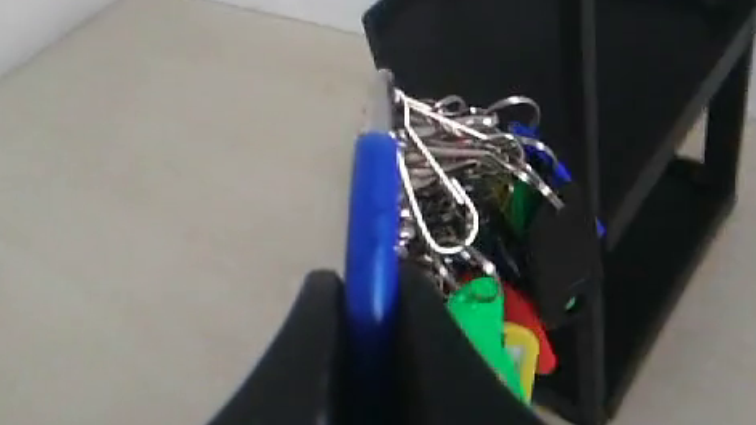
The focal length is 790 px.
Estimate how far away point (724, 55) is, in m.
0.46
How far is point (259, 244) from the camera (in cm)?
67.5
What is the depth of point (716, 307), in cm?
54.0
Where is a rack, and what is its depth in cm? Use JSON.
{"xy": [625, 56], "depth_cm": 48.2}
